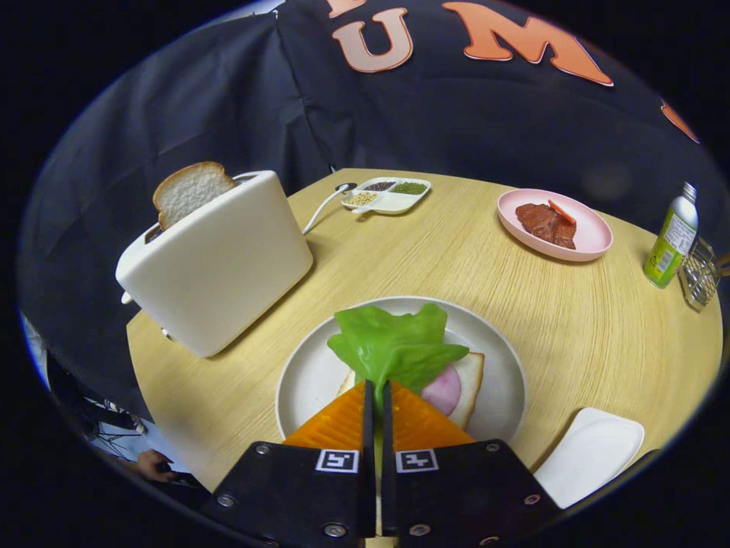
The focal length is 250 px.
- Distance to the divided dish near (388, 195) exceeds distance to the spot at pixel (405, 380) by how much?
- Approx. 12.2 inches
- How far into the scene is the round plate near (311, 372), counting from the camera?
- Approx. 7.6 inches
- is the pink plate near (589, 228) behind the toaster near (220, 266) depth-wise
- Yes
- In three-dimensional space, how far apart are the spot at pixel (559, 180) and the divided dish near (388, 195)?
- Approx. 16.0 inches
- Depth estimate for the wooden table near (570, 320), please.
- Approx. 7.4 inches
